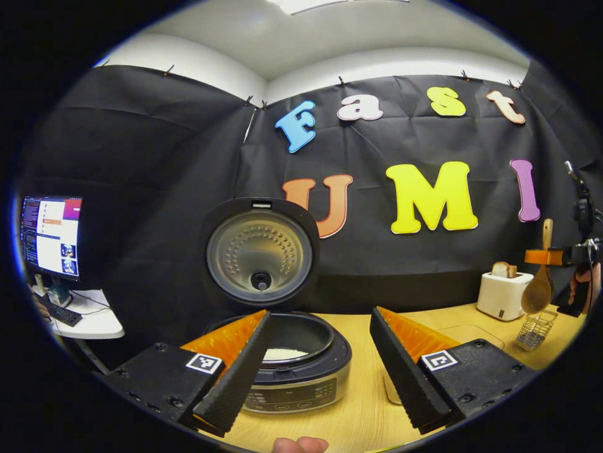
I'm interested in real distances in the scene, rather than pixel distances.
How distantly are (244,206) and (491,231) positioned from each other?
2.493 feet

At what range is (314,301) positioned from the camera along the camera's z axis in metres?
0.747

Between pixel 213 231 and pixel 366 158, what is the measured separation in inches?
26.48

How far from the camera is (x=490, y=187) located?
0.455 m

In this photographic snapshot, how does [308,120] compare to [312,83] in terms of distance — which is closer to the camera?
[308,120]

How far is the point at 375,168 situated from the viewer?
71.0 centimetres

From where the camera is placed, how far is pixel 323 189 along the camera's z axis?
32.38 inches

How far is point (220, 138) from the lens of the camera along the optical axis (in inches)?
36.61

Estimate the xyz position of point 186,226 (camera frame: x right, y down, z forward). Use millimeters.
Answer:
(-532, -3, 807)

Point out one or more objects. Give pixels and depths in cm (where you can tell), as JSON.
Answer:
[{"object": "rice cooker", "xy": [293, 372], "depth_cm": 16.9}, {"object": "toaster", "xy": [500, 294]}, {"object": "chopstick holder", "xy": [533, 331]}]

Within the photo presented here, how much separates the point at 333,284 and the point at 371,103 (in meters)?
0.943

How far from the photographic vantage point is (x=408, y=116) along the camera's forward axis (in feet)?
2.117

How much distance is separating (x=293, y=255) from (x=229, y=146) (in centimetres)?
92.0

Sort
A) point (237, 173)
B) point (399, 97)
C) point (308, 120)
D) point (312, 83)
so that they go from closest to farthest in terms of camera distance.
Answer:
point (399, 97) < point (308, 120) < point (237, 173) < point (312, 83)

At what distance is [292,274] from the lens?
38.3 cm

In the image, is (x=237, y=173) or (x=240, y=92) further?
(x=240, y=92)

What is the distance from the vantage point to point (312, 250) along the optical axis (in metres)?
0.369

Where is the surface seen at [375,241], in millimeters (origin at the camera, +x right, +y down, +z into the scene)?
(264, 60, 677)
